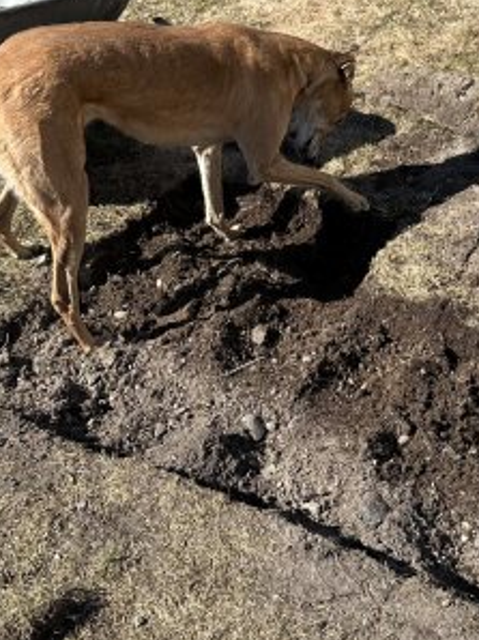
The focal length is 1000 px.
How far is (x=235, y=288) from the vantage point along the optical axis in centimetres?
428

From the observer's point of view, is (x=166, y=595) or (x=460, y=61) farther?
(x=460, y=61)

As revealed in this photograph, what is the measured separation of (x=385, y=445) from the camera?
3560 millimetres

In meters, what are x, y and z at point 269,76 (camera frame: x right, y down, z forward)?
(0.13, -1.06, 4.26)

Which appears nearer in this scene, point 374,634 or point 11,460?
point 374,634

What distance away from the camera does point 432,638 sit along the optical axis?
281 centimetres

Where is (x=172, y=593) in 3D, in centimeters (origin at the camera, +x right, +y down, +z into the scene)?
(-19, 78, 301)

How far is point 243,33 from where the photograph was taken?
4.32m

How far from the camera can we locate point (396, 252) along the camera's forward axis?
436 centimetres

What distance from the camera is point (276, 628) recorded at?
2.89 metres

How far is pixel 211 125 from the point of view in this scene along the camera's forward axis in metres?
4.18

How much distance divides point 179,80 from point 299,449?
5.01 feet

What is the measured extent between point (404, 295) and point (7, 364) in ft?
5.27

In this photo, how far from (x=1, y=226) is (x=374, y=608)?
237 centimetres

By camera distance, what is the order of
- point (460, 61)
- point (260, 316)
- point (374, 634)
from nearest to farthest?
point (374, 634), point (260, 316), point (460, 61)

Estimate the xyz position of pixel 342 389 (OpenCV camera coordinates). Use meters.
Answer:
(0.39, 0.26, 3.79)

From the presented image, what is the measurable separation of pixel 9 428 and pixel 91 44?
145 centimetres

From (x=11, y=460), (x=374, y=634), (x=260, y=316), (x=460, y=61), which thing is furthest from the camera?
(x=460, y=61)

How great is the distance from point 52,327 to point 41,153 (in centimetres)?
78

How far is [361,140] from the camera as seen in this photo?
5.15 m

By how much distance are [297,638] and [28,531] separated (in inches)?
35.8

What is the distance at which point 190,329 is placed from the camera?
4065 mm

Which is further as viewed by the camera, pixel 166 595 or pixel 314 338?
pixel 314 338
